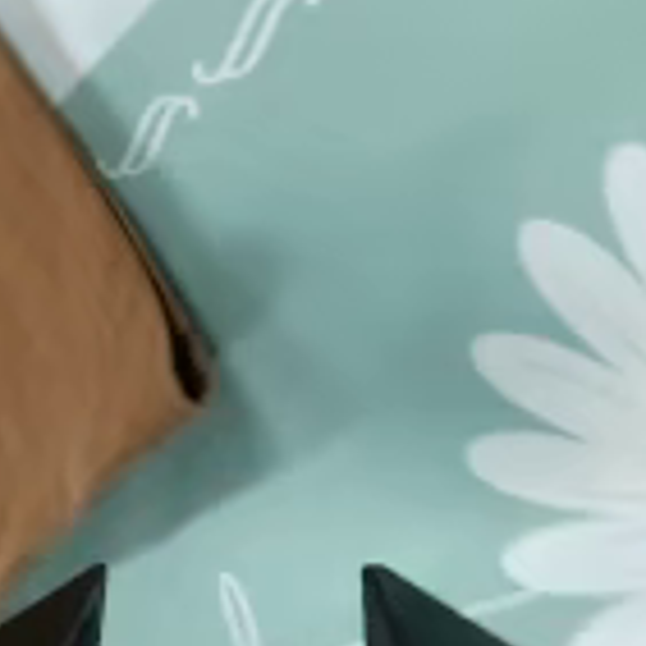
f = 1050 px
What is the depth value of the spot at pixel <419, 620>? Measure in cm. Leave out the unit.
16
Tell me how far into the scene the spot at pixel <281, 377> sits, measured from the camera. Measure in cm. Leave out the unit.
23
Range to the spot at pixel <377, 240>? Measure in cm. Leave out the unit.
21
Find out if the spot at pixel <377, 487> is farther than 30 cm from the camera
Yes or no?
No
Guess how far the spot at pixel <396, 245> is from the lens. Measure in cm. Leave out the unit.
21
